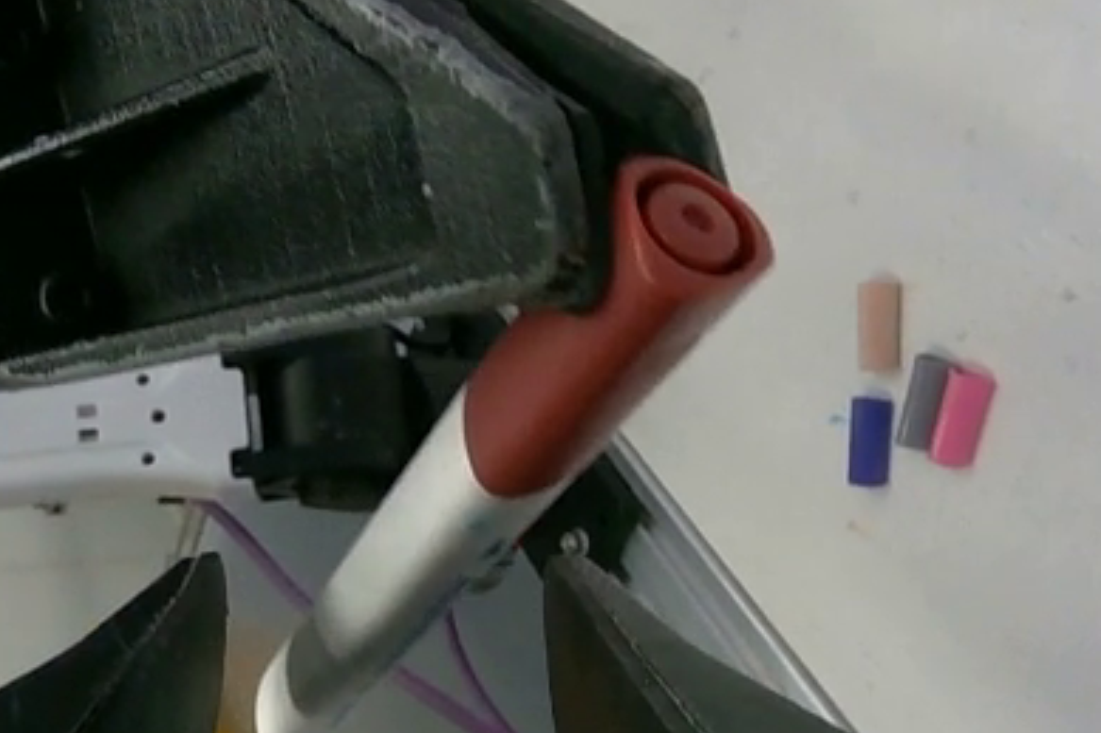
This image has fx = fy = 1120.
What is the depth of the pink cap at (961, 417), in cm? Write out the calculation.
Physical size: about 3.1 cm
Endpoints: (948, 464), (975, 372)
Apparent size = sqrt((975 - 948)^2 + (464 - 372)^2) = 96 px
Distance = focal length * physical size / apparent size = 1120 * 3.1 / 96 = 36.2 cm
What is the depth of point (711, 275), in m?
0.080
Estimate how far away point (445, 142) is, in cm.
8.3
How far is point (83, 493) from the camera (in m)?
0.467
